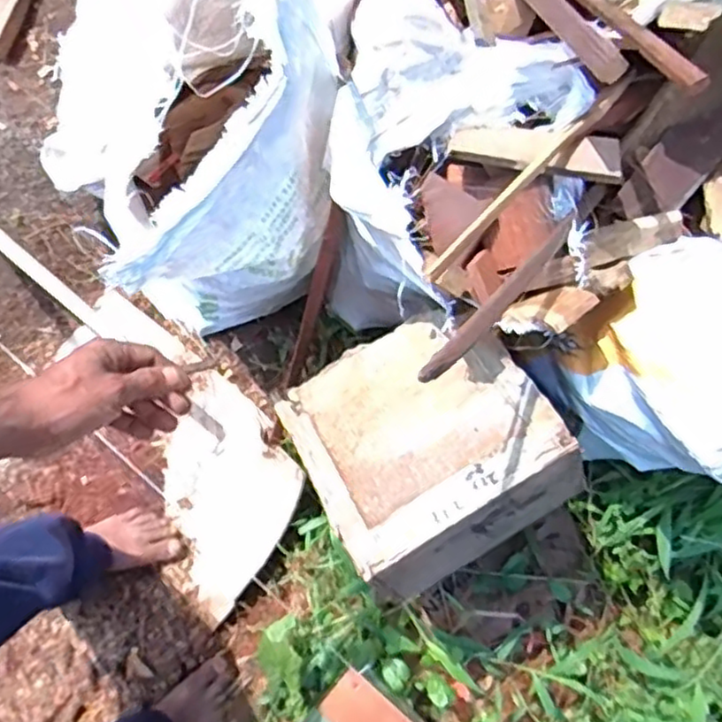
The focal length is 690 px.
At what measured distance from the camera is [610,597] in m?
1.056

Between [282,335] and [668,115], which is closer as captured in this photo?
[668,115]

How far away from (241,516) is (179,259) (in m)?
0.539

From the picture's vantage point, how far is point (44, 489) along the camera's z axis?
1099mm

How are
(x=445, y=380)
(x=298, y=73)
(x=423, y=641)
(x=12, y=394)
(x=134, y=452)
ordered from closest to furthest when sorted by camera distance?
(x=12, y=394), (x=298, y=73), (x=445, y=380), (x=423, y=641), (x=134, y=452)

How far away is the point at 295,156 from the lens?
0.722 metres

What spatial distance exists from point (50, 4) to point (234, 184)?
87.5cm

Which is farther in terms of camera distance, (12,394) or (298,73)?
(298,73)

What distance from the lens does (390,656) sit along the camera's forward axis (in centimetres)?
100.5

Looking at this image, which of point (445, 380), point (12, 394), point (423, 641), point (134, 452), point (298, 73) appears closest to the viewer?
point (12, 394)

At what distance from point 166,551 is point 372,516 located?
0.471 m

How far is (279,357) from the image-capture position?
3.809ft

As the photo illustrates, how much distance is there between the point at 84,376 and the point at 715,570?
3.050 feet

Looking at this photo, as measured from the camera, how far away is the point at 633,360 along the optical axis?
0.714 m

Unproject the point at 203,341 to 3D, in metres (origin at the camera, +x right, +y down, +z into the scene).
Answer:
(-0.262, -0.032, 1.146)

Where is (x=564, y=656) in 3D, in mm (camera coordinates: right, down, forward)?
(304, 442, 1036)

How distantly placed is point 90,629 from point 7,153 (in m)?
0.807

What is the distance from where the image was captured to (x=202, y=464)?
3.668 feet

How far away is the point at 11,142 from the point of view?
3.935 ft

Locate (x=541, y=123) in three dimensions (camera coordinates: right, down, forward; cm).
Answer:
(20.0, -26.4, 76.9)

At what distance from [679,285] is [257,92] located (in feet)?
1.630

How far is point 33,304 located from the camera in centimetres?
115.5
